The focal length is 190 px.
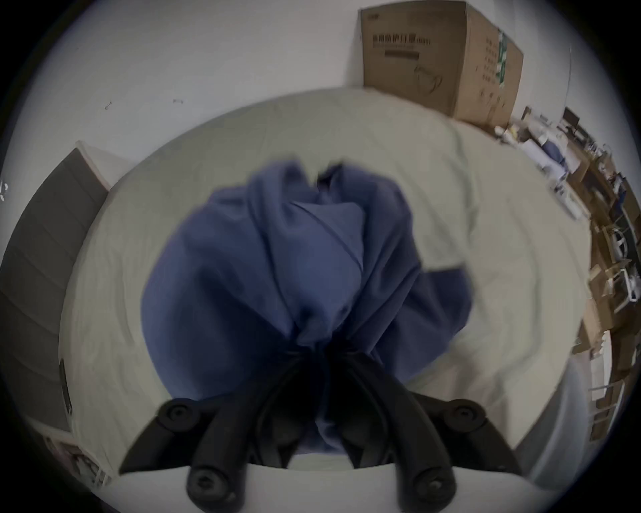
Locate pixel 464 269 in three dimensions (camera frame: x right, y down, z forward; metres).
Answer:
(0.187, 0.016, 0.202)

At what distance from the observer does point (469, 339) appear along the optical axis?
15.6 centimetres

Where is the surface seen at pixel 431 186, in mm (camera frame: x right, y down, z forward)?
(203, -132, 298)

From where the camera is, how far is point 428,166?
1.099ft

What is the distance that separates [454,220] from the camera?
0.249 meters

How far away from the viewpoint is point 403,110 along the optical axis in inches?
22.19

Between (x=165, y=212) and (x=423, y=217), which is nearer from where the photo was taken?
(x=423, y=217)

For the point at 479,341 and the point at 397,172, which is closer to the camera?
the point at 479,341

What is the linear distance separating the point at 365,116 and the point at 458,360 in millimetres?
698

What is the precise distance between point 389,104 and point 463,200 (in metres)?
0.610

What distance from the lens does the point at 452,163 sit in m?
0.347

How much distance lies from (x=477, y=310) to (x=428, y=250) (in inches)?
4.01

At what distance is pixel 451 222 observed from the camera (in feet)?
0.810

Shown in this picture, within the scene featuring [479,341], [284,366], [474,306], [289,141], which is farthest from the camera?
[289,141]

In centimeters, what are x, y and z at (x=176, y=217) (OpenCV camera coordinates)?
(-30.6, -8.4, 31.9)

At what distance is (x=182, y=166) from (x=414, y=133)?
712 mm

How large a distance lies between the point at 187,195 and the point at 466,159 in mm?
704

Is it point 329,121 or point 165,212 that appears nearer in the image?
point 165,212

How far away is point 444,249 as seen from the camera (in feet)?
0.732

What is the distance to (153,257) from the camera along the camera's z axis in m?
0.267

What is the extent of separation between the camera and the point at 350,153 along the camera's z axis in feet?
1.230

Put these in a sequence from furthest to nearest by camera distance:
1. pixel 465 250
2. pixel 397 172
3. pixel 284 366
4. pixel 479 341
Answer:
pixel 397 172 > pixel 465 250 > pixel 479 341 > pixel 284 366

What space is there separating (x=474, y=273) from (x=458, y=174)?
25.9 cm
